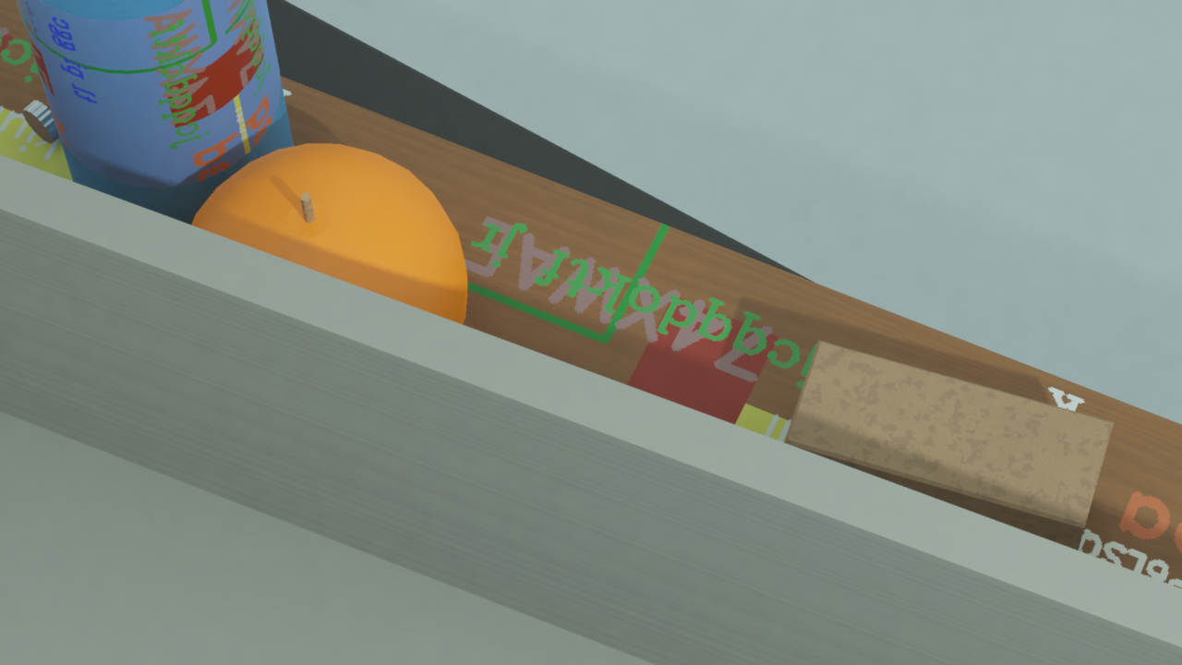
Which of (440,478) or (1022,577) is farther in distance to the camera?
(440,478)

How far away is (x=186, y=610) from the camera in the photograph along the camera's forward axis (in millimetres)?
786

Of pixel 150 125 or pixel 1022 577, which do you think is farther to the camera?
pixel 150 125

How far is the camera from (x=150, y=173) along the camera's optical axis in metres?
0.80

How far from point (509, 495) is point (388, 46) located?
48.14 inches

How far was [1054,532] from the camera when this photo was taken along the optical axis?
0.76 metres

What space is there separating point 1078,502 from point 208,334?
212 millimetres

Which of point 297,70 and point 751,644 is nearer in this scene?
point 751,644

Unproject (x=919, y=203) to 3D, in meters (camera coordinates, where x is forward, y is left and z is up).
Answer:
(1.862, -0.196, 0.077)

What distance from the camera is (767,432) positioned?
2.658 feet

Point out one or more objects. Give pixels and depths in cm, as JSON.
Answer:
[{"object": "box", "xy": [953, 441], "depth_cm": 76.2}]

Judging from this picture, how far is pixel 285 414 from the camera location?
73.9 centimetres

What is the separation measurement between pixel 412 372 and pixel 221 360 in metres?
0.06

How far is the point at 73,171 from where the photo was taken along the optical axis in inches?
32.38

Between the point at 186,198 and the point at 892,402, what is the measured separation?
19.1 cm

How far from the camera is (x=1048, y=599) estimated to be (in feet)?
2.15

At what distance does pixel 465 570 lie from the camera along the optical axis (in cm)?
77.5

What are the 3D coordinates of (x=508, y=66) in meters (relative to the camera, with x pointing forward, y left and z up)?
(1.916, 0.051, 0.163)
